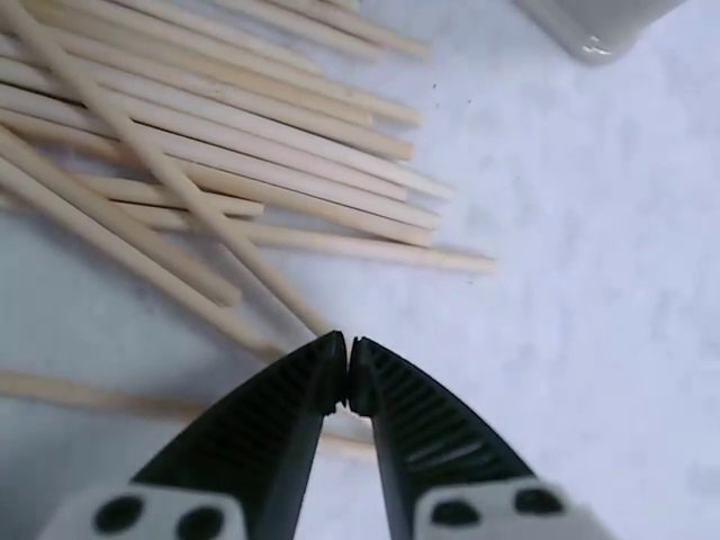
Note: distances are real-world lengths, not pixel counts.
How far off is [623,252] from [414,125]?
0.086 metres

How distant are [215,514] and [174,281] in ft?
0.228

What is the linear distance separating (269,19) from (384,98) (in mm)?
39

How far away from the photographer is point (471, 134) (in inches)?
6.34

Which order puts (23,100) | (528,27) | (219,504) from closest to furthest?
(219,504)
(23,100)
(528,27)

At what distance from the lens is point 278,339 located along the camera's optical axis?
14.1 cm

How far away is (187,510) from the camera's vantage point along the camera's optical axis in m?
0.072

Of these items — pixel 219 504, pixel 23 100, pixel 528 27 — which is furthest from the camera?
pixel 528 27

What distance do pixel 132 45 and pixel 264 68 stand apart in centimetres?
3.4

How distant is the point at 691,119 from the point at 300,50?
0.146 m

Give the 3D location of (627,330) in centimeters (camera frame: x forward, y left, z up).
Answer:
(17.5, -8.8, -2.1)

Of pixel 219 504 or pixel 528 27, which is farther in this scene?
pixel 528 27

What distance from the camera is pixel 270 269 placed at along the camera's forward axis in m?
0.135

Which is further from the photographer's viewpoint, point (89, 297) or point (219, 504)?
point (89, 297)

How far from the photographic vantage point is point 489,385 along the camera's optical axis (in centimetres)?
15.8

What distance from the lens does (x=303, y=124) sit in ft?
0.468

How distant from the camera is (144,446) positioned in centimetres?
12.8

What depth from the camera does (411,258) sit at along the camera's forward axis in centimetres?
15.0

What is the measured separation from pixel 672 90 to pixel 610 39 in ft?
0.127

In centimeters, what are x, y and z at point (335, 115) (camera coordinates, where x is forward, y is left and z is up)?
(14.6, 1.1, 4.5)

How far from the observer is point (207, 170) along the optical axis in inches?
5.20

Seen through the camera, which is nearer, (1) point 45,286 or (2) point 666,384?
(1) point 45,286

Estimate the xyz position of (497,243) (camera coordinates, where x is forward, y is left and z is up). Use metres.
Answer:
(0.162, -0.040, 0.009)
